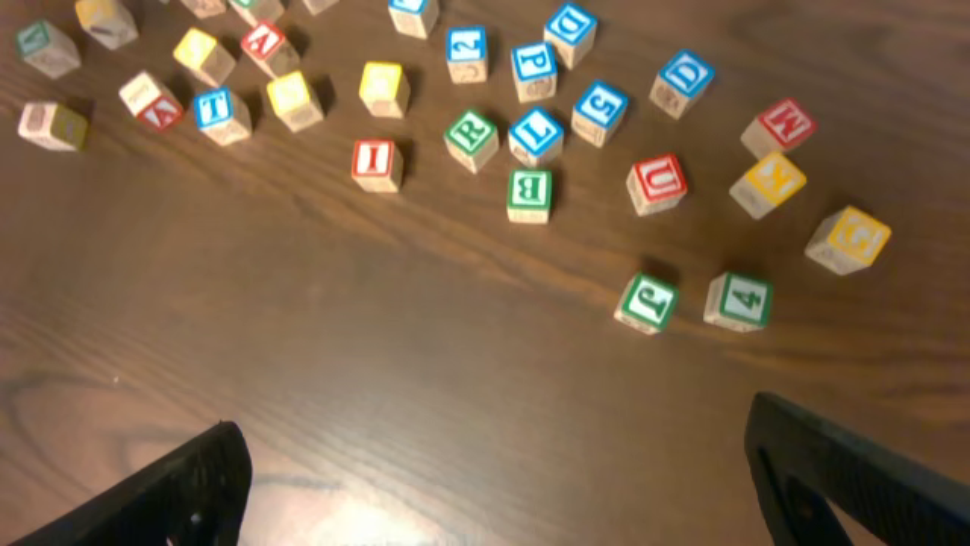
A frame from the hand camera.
The left/right displacement of the yellow block at <776, 176> relative to the tool tip is 0.200 m to the right.
To line the gripper up with the yellow-topped cube at <385, 90>, it needs to move 0.076 m to the left.
For the jaws to point directly at the yellow-topped cube at <385, 90>, the camera frame direction is up.
Along the gripper's pointing direction, the yellow block at <776, 176> lies ahead of the fingertips by 0.259 m.
